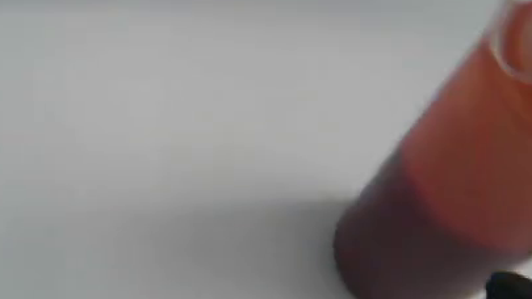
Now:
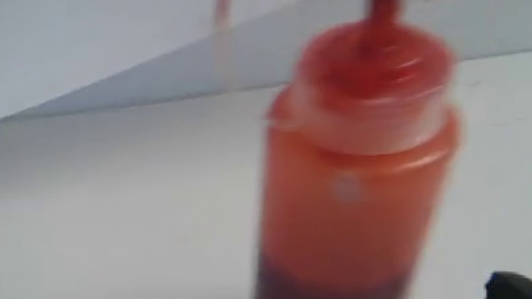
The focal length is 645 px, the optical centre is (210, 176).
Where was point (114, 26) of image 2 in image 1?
out of view
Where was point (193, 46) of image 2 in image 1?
out of view
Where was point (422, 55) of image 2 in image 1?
out of view
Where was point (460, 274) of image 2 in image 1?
out of view
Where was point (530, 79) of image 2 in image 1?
out of view
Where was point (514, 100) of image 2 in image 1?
out of view
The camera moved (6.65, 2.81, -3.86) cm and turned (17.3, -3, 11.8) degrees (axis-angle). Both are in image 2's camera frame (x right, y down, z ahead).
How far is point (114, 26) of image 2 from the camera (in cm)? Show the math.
Same point in image 1: out of view, so can't triangulate
Depth by eye ~ 37.6 cm
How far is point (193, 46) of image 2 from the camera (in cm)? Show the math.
Same point in image 1: out of view, so can't triangulate
Depth by eye ~ 47.3 cm
